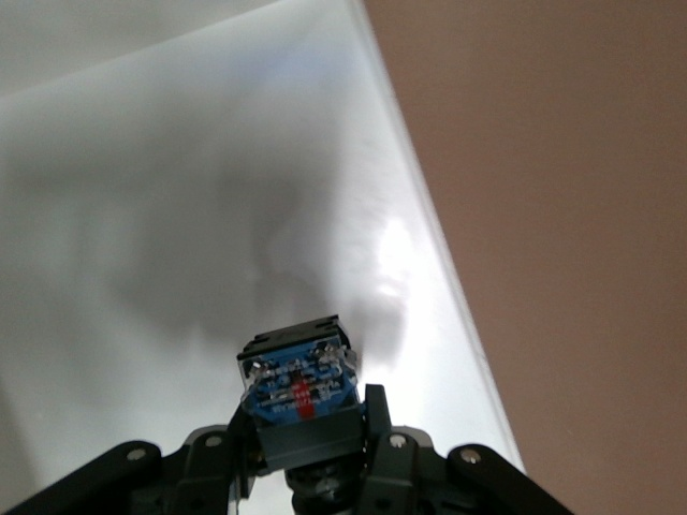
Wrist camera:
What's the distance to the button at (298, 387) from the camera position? It's 13.7 centimeters away.
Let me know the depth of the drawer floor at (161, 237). Close to 18.9 centimeters.
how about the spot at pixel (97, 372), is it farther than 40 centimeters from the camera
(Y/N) N
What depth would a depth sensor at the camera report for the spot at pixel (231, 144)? Roughly 18.8 centimeters from the viewpoint.
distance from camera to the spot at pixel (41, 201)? About 18.6 centimeters from the camera.
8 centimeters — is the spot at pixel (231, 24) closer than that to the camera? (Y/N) N
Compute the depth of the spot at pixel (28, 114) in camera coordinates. Around 18.2 centimeters.
